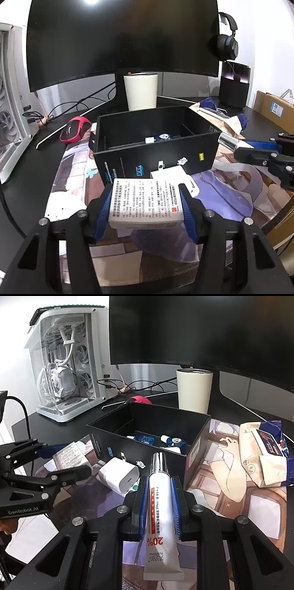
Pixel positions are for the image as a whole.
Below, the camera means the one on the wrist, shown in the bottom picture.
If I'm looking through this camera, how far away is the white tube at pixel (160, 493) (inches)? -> About 4 inches.
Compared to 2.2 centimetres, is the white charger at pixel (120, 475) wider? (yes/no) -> Yes.
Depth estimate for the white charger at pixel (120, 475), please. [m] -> About 0.19 metres.
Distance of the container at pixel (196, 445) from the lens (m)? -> About 0.18 metres.
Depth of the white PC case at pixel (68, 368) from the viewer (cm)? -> About 40 centimetres.
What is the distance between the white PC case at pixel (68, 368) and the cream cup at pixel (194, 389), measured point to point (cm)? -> About 44 centimetres.
